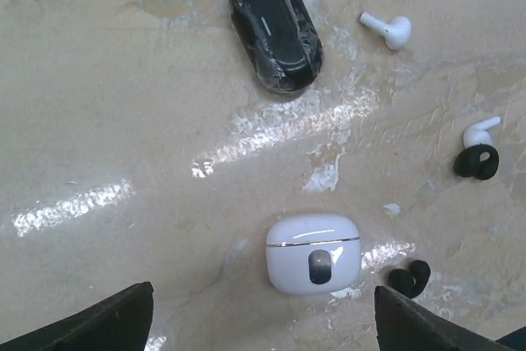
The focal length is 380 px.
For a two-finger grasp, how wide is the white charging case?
~52 mm
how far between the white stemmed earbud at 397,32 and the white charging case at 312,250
~136 mm
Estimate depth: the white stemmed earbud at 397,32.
~219 mm
